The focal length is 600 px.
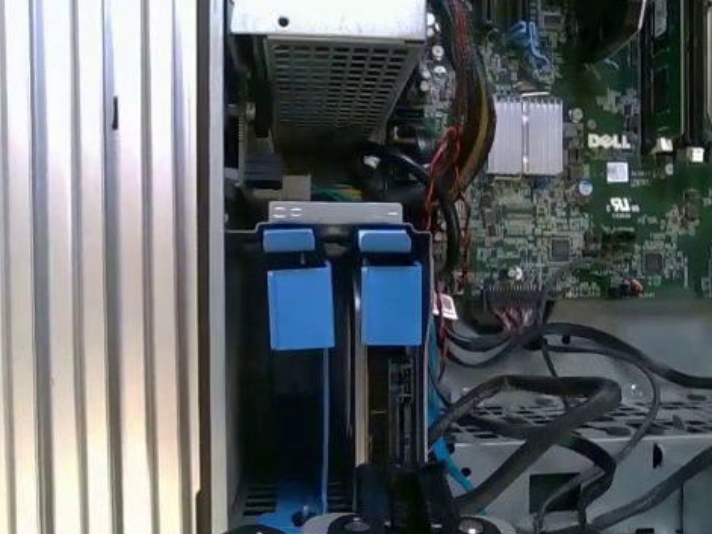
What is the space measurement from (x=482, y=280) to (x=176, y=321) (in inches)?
6.90

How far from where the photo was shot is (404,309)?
19.7 cm

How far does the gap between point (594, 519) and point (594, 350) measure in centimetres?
12.7

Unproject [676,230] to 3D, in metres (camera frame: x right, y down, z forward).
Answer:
(0.192, -0.022, 0.359)

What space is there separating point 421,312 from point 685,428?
0.169 meters

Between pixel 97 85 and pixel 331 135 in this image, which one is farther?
pixel 97 85

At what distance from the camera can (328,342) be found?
0.637 ft

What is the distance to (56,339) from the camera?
32.7cm

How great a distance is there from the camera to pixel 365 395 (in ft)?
0.663

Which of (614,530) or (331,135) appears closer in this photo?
(614,530)

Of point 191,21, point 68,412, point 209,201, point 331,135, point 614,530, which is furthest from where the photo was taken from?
point 191,21

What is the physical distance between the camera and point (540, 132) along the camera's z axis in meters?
0.342

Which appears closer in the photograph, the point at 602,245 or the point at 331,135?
the point at 331,135

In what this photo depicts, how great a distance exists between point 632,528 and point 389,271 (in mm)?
171

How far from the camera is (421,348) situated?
20.4 centimetres

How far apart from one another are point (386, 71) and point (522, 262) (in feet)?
0.540

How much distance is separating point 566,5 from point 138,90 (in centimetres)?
25.1

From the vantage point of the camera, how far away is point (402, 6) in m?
0.194

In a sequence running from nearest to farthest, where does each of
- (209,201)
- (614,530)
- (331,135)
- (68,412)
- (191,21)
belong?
(209,201)
(614,530)
(331,135)
(68,412)
(191,21)

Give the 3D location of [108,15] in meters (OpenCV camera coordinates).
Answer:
(-0.140, -0.142, 0.344)

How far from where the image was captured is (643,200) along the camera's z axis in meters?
0.357

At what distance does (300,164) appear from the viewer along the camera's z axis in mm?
332

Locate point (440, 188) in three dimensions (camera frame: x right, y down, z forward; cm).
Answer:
(3.7, -3.4, 26.5)
